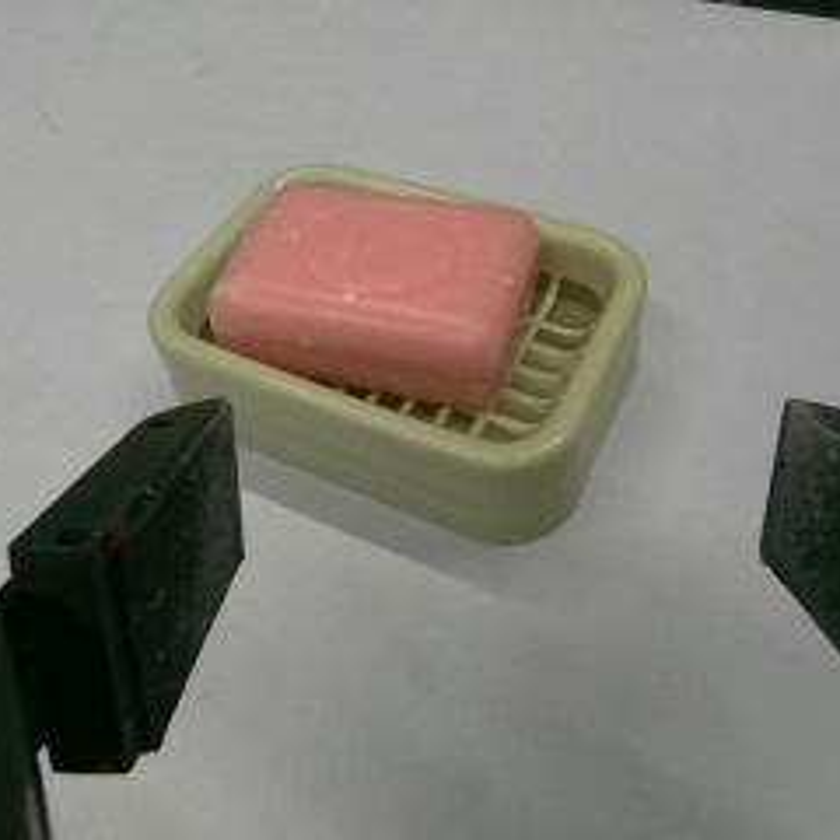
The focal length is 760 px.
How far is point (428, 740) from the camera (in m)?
0.166
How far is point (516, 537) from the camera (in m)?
0.189
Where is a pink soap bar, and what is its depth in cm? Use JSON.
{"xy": [372, 288], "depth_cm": 18.6}
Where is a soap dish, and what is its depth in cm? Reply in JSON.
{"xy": [484, 470], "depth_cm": 17.1}
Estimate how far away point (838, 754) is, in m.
0.159
